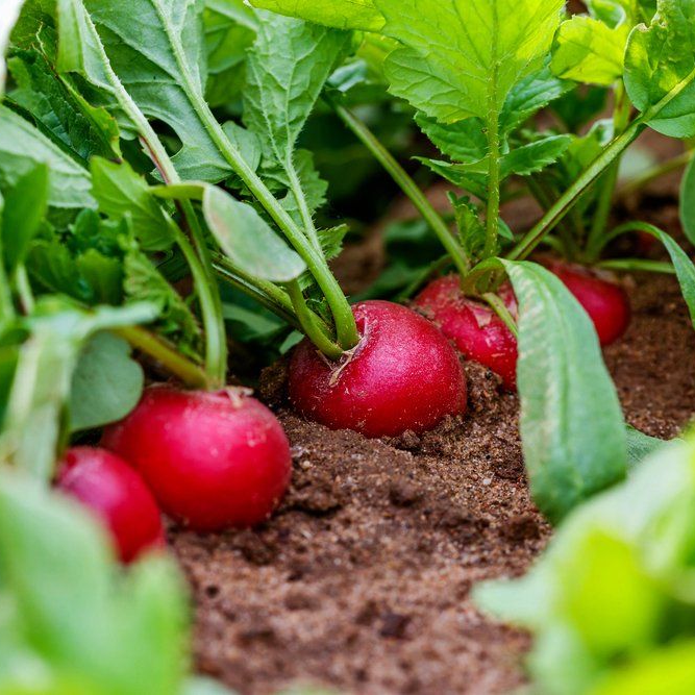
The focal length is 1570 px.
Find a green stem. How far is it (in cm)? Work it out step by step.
Location: (271, 205)
Endpoints: (162, 18), (358, 340)
Apparent size = √((358 − 162)² + (340 − 18)²) = 377 px
Physical size ≈ 8.0 cm
Depth = focal length × physical size / apparent size = 1570 × 8.0 / 377 = 33.3 cm
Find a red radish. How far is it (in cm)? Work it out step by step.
Location: (207, 454)
Endpoints: (122, 421), (287, 488)
Apparent size = √((287 − 122)² + (488 − 421)²) = 178 px
Physical size ≈ 3.3 cm
Depth = focal length × physical size / apparent size = 1570 × 3.3 / 178 = 29.1 cm
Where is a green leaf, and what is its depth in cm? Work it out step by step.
Location: (563, 396)
Endpoints: (540, 267), (581, 500)
Apparent size = √((581 − 540)² + (500 − 267)²) = 237 px
Physical size ≈ 4.2 cm
Depth = focal length × physical size / apparent size = 1570 × 4.2 / 237 = 27.8 cm
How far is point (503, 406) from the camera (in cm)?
35.1
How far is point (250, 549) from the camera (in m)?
0.290
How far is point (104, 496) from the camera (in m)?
0.267
